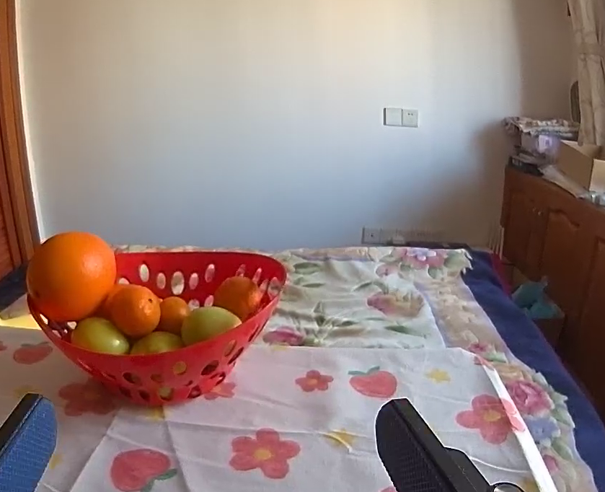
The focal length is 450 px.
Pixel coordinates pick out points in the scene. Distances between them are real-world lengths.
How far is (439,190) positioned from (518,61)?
825 mm

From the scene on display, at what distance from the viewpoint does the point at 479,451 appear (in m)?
0.324

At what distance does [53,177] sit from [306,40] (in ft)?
4.963

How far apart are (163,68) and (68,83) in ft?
1.713

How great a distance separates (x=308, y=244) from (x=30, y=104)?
1.680 m

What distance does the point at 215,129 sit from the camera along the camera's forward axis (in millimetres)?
2082

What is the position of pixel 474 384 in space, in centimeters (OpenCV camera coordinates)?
(18.0, 13.5, 41.4)

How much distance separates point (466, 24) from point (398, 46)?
15.43 inches

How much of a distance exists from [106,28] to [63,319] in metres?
2.060

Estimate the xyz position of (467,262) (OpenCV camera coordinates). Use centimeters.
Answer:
(55.2, 4.8, 140.5)

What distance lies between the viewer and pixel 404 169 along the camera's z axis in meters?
2.155

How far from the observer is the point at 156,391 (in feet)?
1.119

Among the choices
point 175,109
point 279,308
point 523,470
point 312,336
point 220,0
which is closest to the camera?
point 523,470

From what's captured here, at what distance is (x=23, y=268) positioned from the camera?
1219mm

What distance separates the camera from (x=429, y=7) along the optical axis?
187.9 cm

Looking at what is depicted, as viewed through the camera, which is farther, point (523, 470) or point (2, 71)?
point (2, 71)

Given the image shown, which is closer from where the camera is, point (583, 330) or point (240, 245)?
point (583, 330)

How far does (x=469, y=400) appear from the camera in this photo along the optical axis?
15.46 inches

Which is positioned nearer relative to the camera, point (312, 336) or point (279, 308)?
point (312, 336)

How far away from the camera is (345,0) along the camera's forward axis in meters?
1.871

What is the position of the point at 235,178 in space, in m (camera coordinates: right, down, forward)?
(-0.325, -0.335, 2.165)

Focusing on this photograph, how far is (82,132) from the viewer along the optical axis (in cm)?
205.5

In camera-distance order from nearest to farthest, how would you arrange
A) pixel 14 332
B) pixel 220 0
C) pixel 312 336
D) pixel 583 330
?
pixel 14 332 → pixel 312 336 → pixel 583 330 → pixel 220 0
